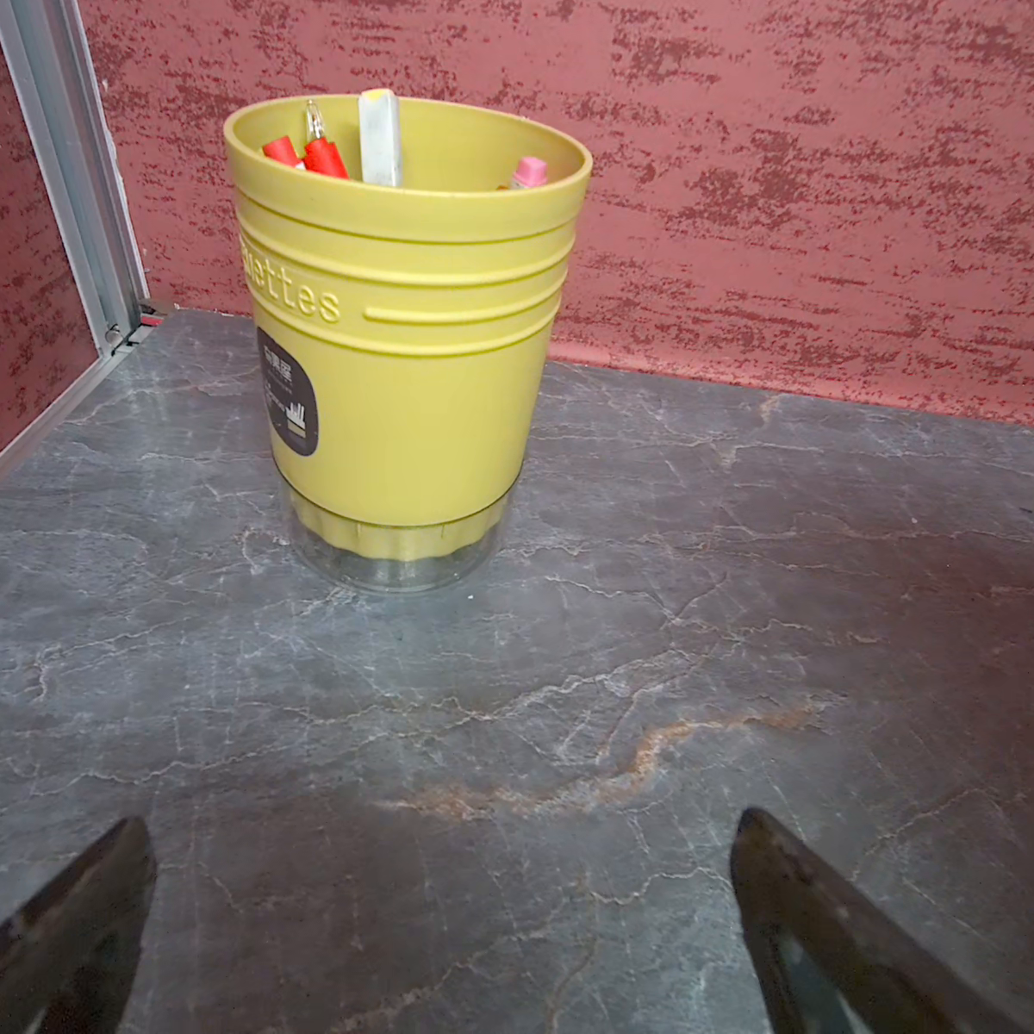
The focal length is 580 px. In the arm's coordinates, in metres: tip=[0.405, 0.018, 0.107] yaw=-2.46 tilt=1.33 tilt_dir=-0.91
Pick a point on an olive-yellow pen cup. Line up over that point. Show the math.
Olive-yellow pen cup: at (398, 342)
Going straight down, the gripper lands at: (408, 1006)
Error right in the picture ≈ -0.013 m
Error up in the picture ≈ 0.121 m
Picture right, in the arm's axes = (cos(yaw), sin(yaw)) = (cos(-2.46), sin(-2.46)) = (-0.777, -0.630)
Picture up, in the arm's axes = (-sin(yaw), cos(yaw)) = (0.630, -0.777)
Move = error right × picture right + error up × picture up = -0.013 × (-0.777, -0.630) + 0.121 × (0.630, -0.777) = (0.086, -0.086) m
Target = tip + move = (0.405, 0.018) + (0.086, -0.086) = (0.491, -0.068) m
Length of the move = √(0.086² + (-0.086)²) = 0.122 m
Already lined up (within 0.02 m)? 0.122 ≥ 0.02, so no
